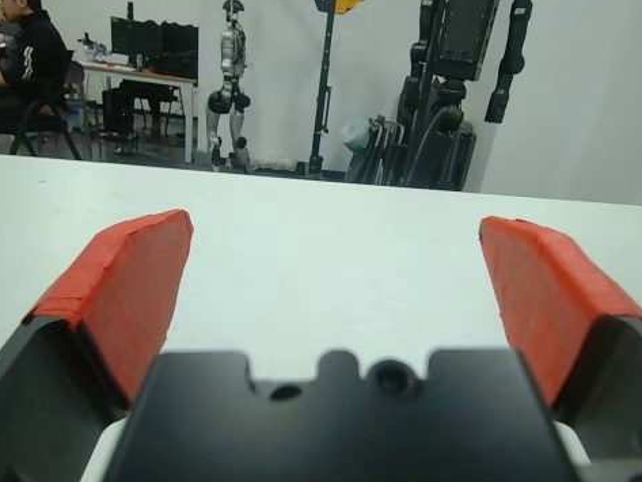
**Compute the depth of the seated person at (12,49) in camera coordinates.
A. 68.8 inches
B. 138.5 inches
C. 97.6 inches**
C

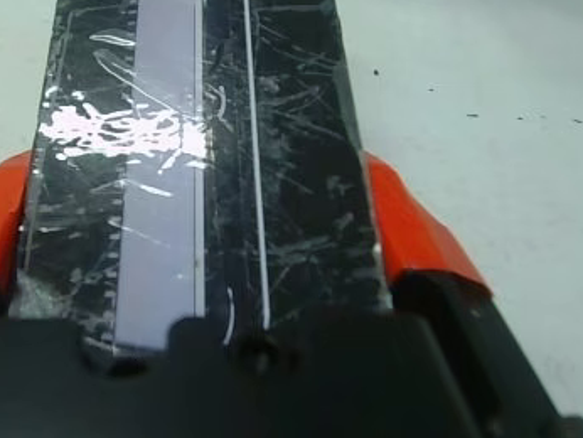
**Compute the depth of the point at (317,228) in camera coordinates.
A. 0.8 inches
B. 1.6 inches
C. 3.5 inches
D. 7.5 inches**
C

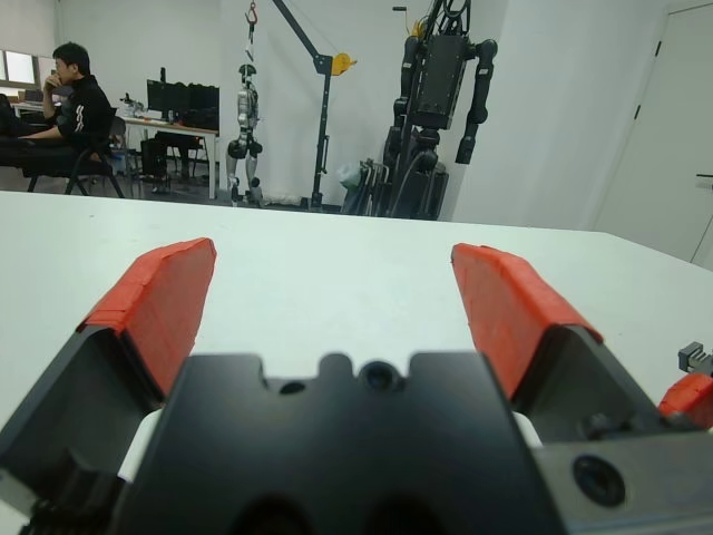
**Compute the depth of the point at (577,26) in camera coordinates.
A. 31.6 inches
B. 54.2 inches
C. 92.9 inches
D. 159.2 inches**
C

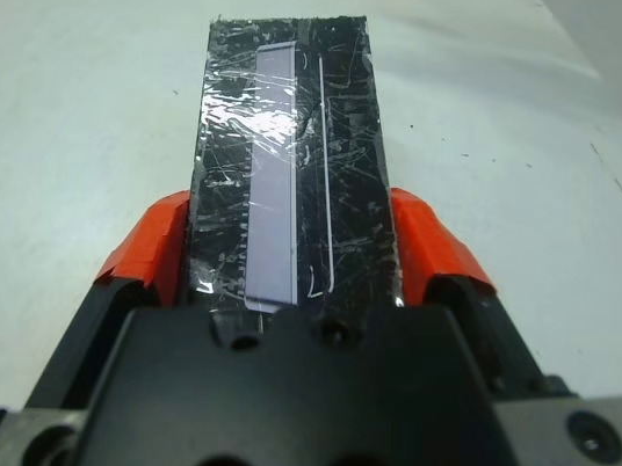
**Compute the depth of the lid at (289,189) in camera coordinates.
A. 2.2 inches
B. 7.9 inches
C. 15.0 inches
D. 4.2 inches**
D

